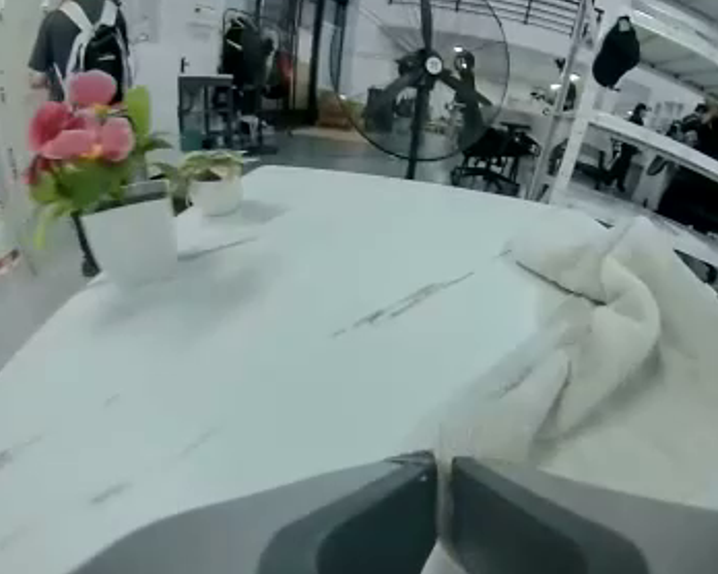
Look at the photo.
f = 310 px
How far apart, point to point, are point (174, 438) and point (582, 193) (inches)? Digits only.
69.0
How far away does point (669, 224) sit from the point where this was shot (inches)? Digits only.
44.2
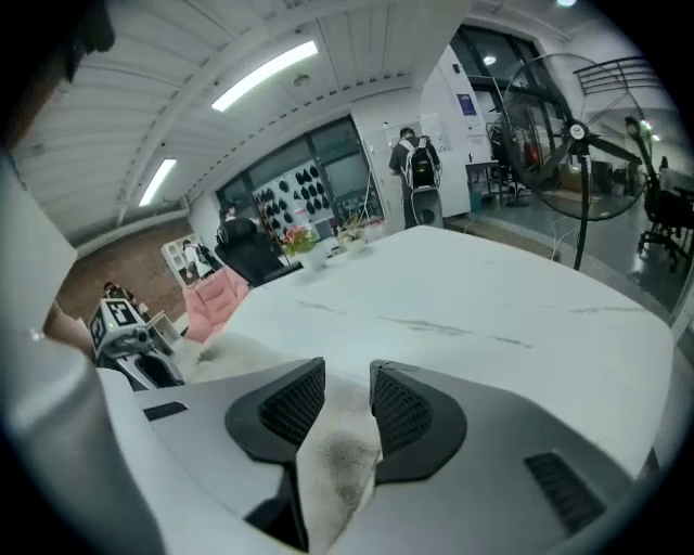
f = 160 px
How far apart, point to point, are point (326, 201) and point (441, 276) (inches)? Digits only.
132.3
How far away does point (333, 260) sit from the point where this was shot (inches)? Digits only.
21.1
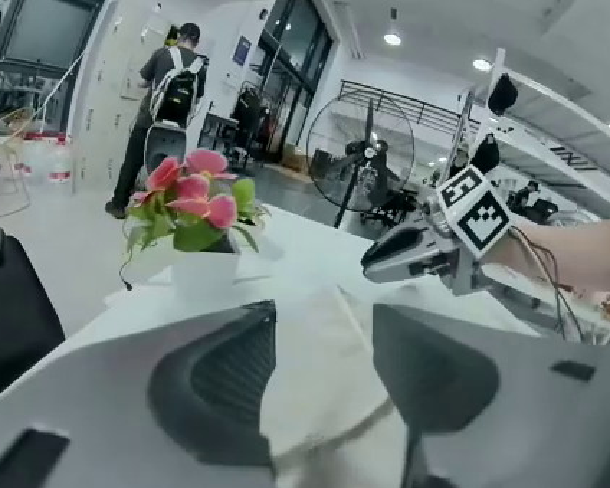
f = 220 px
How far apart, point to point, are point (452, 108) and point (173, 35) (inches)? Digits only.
286.1
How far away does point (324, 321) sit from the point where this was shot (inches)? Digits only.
10.7
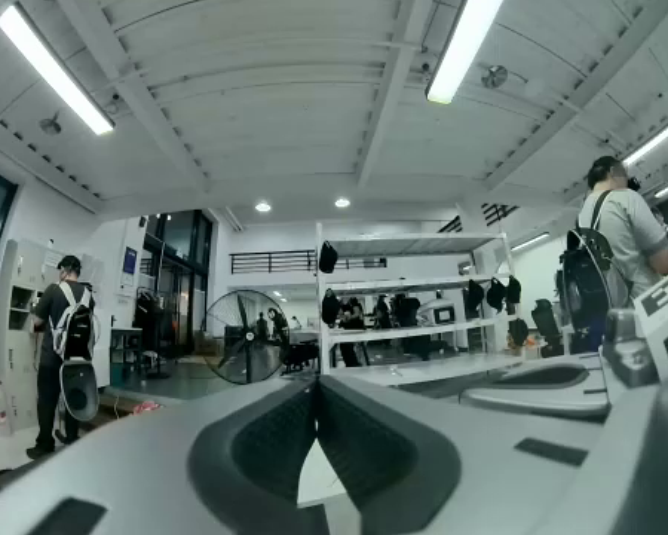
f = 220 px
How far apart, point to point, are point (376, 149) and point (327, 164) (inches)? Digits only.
25.4
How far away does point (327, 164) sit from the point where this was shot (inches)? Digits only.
97.1
